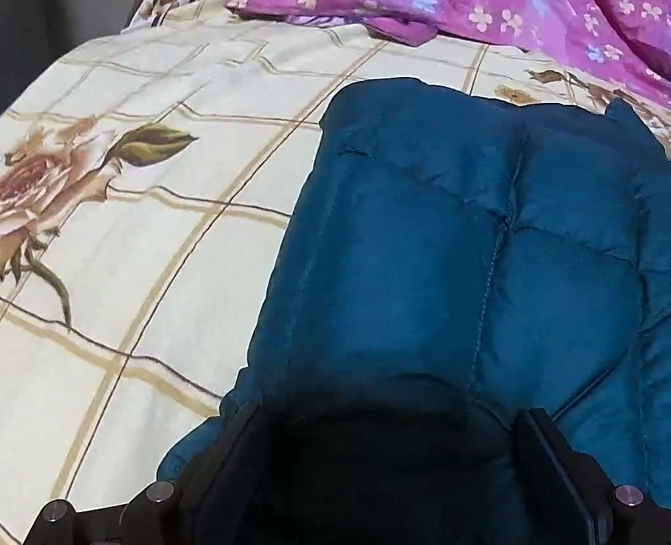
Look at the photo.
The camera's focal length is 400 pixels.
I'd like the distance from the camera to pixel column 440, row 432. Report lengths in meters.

0.096 meters

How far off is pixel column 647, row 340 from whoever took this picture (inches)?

4.0 inches

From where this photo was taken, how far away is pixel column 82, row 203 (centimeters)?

21.8 centimeters

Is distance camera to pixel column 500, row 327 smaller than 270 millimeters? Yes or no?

yes

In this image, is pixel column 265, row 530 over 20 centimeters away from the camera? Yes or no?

no

